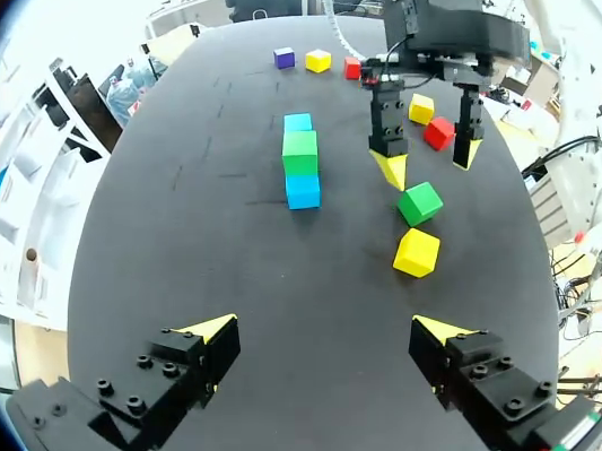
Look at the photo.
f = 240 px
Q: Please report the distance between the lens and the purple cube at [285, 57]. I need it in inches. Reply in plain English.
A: I'd estimate 13.3 in.
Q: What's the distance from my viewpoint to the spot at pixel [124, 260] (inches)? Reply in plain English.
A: Maybe 9.0 in.
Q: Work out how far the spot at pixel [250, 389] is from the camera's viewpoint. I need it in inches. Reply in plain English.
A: About 6.7 in from the camera.
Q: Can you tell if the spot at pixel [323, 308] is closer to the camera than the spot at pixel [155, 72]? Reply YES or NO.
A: YES
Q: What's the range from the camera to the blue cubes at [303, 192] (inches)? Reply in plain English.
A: Around 8.4 in.
